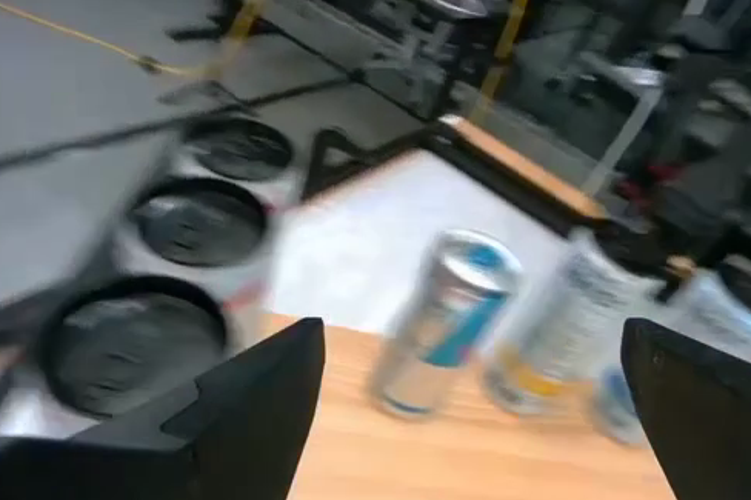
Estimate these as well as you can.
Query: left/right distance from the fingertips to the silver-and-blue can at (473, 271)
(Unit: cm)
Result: 1.6cm to the right
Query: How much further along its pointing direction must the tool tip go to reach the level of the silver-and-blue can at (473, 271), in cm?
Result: 15.6cm
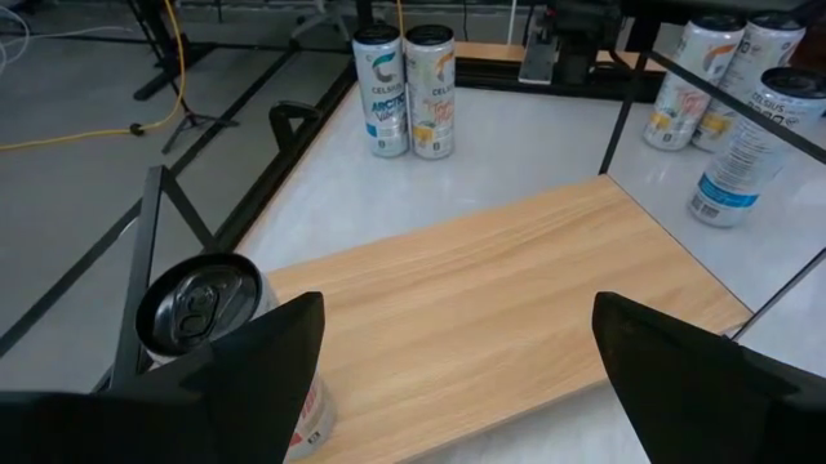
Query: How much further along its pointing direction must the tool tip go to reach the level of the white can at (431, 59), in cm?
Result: 40.9cm
